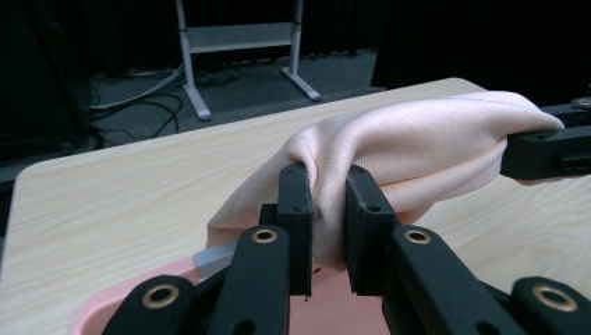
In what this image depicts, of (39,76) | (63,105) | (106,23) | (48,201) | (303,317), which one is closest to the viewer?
(303,317)

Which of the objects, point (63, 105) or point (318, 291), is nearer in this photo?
point (318, 291)

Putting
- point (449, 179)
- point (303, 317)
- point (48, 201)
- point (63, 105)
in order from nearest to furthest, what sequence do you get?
1. point (449, 179)
2. point (303, 317)
3. point (48, 201)
4. point (63, 105)

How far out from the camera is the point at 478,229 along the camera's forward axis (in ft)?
1.113

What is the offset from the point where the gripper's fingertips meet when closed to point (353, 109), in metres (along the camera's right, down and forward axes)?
(0.090, -0.108, 0.412)

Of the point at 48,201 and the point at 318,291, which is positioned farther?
the point at 48,201

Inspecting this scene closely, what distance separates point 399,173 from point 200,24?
2.186 meters

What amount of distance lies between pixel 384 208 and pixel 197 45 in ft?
6.523

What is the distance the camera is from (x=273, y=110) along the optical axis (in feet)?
6.101

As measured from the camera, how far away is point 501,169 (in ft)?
0.486

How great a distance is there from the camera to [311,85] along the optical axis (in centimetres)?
217.4

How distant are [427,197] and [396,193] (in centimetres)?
1.4

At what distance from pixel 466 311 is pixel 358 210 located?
3.5 centimetres

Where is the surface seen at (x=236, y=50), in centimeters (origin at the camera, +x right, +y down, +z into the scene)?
(-45.4, -89.1, 230.6)

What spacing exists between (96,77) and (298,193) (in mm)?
2425

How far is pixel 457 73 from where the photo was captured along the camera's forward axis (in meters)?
1.418

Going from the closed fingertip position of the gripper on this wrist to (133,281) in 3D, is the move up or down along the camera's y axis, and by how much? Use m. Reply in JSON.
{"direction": "down", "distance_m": 0.058}

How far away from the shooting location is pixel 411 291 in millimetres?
58

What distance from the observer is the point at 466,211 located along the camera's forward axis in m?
0.359

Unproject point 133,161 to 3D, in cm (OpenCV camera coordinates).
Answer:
(-20.4, -0.8, 37.8)

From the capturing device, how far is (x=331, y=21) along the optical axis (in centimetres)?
246.3

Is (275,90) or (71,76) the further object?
(275,90)

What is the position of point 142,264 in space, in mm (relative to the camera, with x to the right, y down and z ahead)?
(-138, 87, 272)

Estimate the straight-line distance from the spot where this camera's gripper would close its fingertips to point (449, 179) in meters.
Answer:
0.048

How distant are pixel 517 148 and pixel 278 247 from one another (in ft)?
0.425

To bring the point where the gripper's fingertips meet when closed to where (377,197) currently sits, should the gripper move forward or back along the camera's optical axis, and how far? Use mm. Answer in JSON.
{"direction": "back", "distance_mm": 33}

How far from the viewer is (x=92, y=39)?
1835 mm
